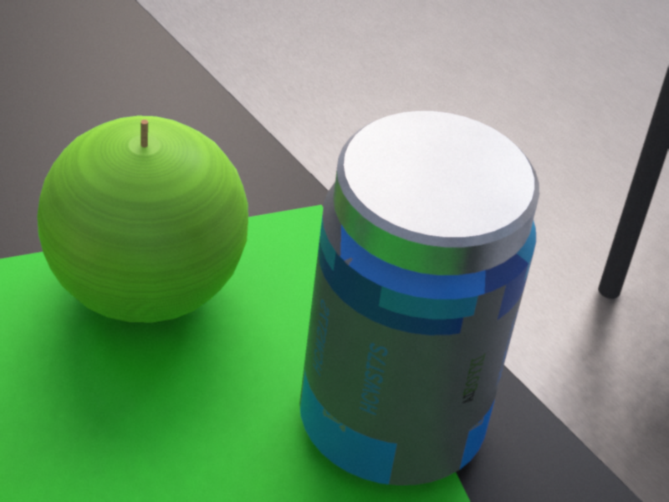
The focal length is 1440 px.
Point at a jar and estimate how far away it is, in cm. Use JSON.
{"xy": [416, 294], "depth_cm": 40.7}
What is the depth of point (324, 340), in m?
0.443
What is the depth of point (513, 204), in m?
0.409
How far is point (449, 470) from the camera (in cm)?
47.0
